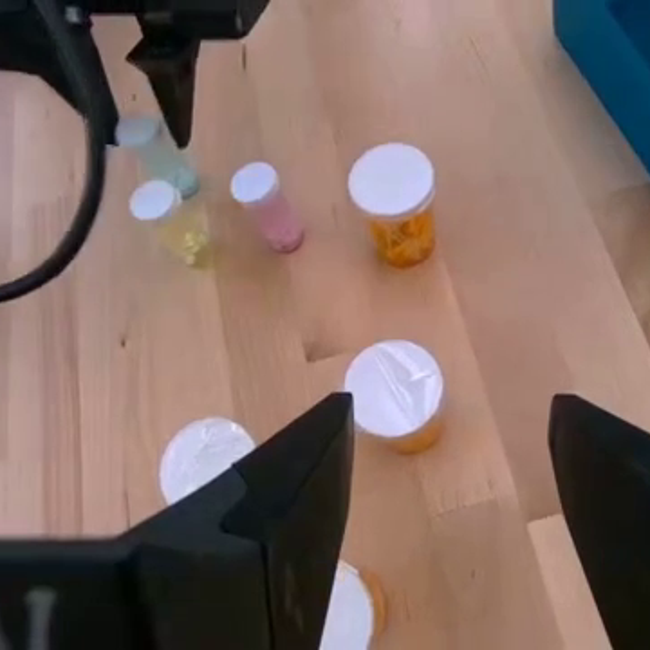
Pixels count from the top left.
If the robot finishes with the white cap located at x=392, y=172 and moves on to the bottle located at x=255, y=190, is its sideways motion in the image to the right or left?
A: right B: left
B: left
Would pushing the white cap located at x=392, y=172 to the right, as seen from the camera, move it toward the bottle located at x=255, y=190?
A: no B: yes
A: no
